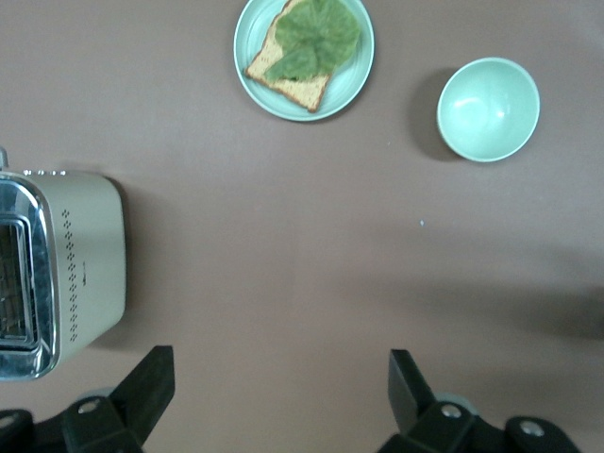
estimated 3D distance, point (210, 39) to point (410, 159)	35.0 cm
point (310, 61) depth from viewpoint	50.4 cm
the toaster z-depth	44.3 cm
